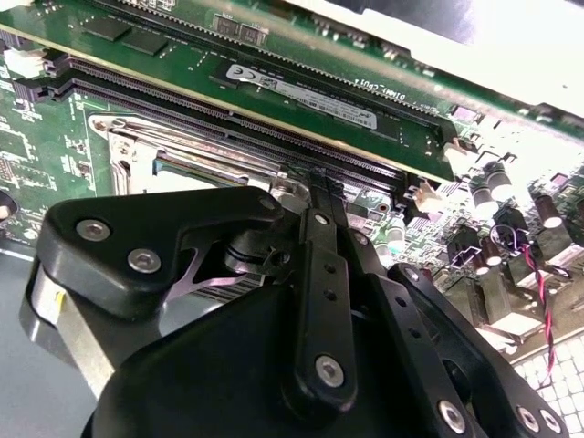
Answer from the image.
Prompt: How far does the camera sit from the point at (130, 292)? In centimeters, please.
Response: About 6.6 centimetres.

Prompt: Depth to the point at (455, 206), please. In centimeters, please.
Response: About 15.4 centimetres.

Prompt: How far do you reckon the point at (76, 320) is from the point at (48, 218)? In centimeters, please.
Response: About 2.0 centimetres.

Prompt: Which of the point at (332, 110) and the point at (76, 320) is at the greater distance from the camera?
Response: The point at (332, 110).

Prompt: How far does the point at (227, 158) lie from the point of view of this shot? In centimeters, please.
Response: About 14.9 centimetres.

